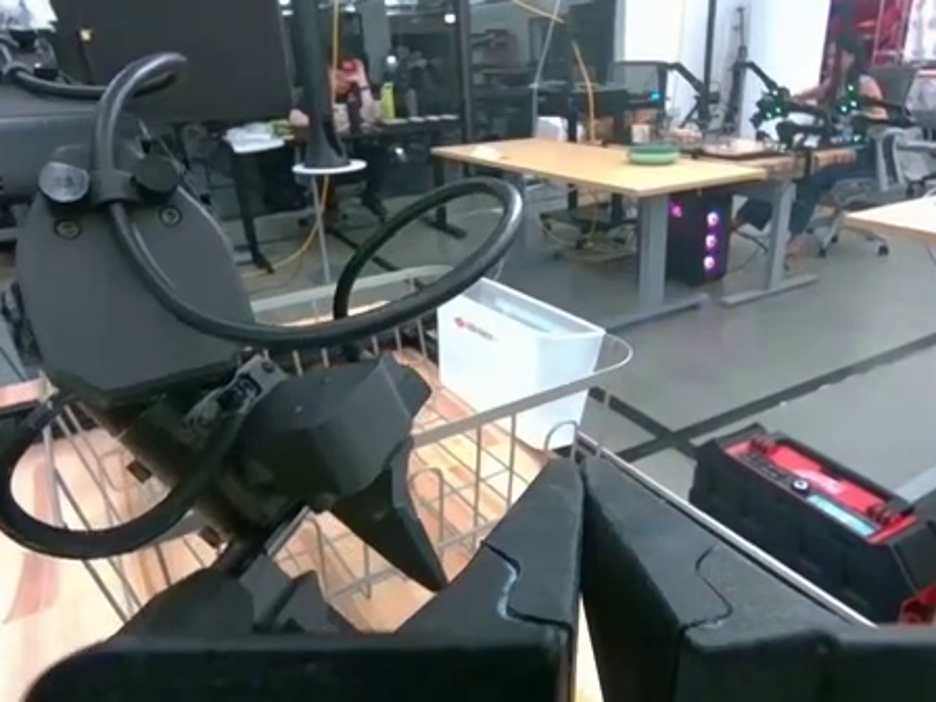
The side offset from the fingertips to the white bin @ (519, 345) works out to 0.021 meters left.
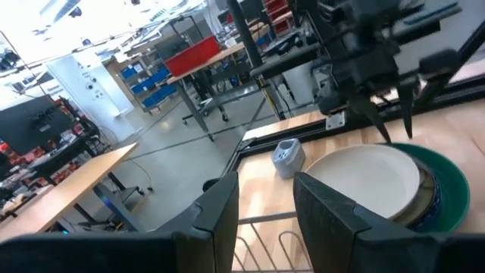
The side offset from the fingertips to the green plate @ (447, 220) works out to 0.255 meters right.
